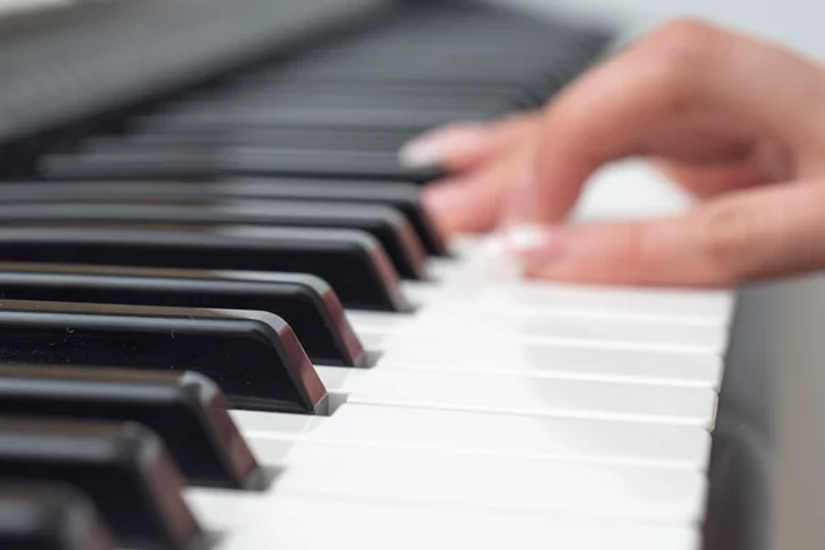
1. Can you measure the white piano key at 499,437 to the black piano key at 224,162?
Options: 4.6 centimeters | 6.6 centimeters | 14.0 centimeters | 9.6 centimeters
14.0 centimeters
2. Give me the range from the camera to the white piano key at 499,437.
Options: 15.3 centimeters | 27.9 centimeters | 8.4 centimeters
27.9 centimeters
3. Please identify which of the point at 806,428 and the point at 708,392 is nearest the camera.
Options: the point at 806,428 | the point at 708,392
the point at 708,392
4. Distance from camera: which is greater, the point at 266,376 or the black piano key at 224,162?
Options: the black piano key at 224,162 | the point at 266,376
the black piano key at 224,162
